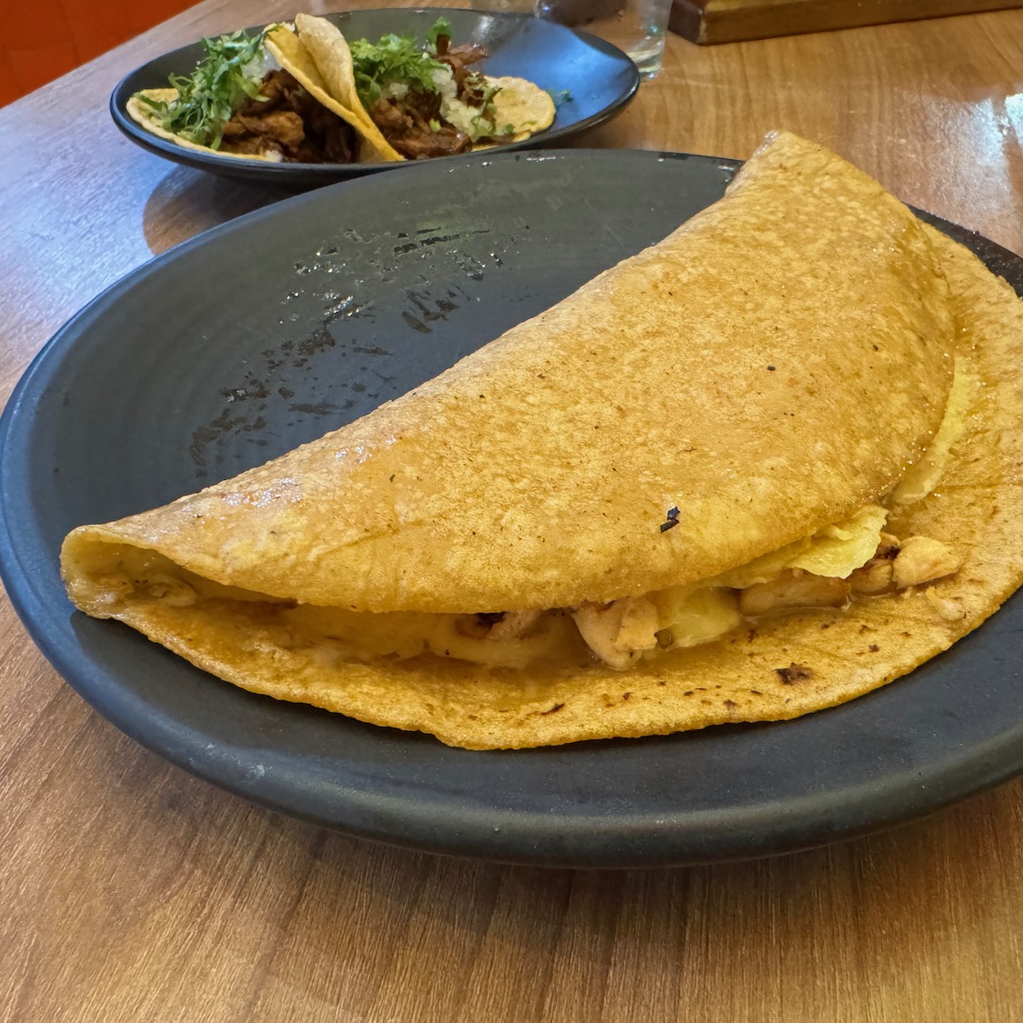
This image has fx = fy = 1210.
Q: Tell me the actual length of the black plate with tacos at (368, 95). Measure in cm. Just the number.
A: 20.7
